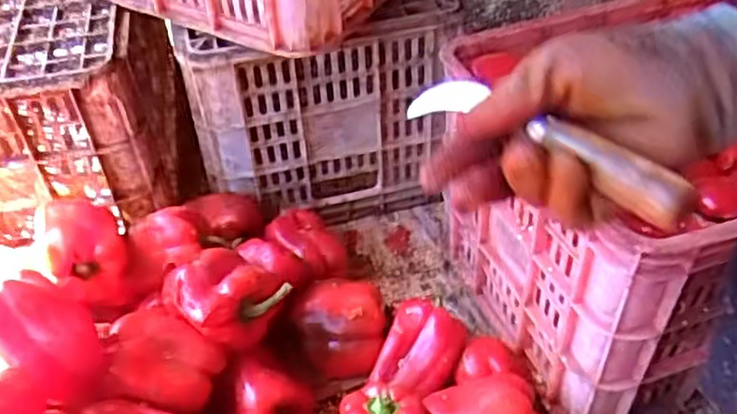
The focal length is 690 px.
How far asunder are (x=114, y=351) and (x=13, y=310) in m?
0.101

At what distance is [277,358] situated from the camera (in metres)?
0.810

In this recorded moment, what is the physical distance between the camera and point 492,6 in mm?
1389

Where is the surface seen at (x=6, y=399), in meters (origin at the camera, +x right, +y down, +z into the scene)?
(-0.275, 0.146, 0.525)

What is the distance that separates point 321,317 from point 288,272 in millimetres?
61

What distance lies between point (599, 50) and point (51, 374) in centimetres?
53.1

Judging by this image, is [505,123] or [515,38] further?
[515,38]

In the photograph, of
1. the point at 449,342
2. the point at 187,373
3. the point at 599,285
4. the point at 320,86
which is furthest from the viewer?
the point at 320,86

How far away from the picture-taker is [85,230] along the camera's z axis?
72.7cm

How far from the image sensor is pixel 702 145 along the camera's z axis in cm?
35.3

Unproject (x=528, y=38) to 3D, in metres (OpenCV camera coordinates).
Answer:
(0.178, -0.188, 0.772)

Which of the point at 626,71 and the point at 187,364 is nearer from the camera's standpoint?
the point at 626,71

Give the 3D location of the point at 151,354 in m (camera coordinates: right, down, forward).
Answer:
(-0.211, 0.144, 0.672)

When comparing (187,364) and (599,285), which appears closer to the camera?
(599,285)

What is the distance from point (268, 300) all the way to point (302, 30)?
28.1cm

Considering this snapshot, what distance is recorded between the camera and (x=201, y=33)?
2.564 feet

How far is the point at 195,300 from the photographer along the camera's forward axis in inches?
26.05

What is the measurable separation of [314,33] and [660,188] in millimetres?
481

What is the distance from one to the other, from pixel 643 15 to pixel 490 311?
39.1cm

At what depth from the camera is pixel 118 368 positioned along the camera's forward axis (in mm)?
663

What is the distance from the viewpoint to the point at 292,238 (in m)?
0.859

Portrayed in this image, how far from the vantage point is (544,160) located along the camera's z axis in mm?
349

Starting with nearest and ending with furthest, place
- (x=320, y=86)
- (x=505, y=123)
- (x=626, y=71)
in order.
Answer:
(x=626, y=71) < (x=505, y=123) < (x=320, y=86)
